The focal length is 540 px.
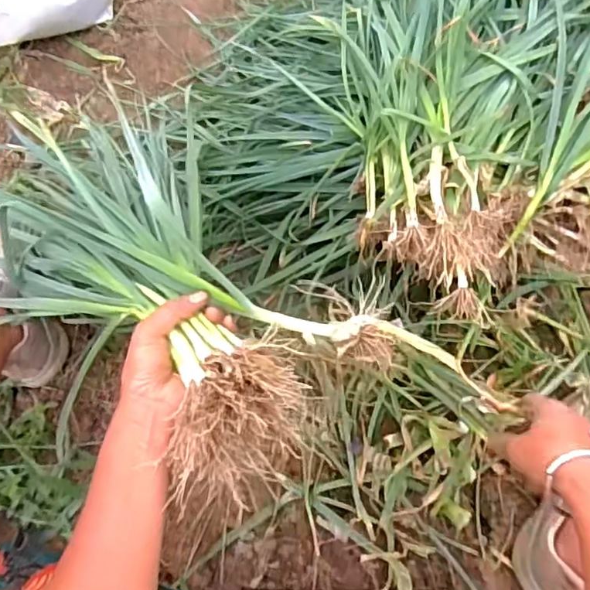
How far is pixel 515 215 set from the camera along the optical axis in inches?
25.60

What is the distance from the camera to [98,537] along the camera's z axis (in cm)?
41.3

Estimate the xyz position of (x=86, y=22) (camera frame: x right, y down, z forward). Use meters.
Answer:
(-0.381, -0.498, 0.902)

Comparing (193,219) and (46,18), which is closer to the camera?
(193,219)

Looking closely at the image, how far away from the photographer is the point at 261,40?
0.858 metres

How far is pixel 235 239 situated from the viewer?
0.790m

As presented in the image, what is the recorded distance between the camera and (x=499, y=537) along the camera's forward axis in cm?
71.5

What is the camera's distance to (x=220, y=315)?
18.73 inches

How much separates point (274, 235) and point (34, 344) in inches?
13.89

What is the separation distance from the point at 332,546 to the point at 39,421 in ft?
1.333

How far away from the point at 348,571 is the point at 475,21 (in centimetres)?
67.0

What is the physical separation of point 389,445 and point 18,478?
1.540 ft

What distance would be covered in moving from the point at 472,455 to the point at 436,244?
29.9 centimetres

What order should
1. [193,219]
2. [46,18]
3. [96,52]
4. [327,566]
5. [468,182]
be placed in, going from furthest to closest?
[96,52], [46,18], [327,566], [468,182], [193,219]

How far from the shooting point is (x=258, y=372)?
42.7 cm

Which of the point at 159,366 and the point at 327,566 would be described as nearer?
the point at 159,366

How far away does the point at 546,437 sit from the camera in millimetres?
499

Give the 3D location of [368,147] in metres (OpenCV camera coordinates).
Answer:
(0.091, -0.186, 0.643)

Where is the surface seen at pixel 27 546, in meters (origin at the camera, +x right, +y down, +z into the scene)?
(-0.196, 0.177, 0.428)

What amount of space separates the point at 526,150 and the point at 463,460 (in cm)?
39.0

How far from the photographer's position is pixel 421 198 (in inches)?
23.81

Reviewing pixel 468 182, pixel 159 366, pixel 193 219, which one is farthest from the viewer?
pixel 468 182

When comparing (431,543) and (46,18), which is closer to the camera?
(431,543)
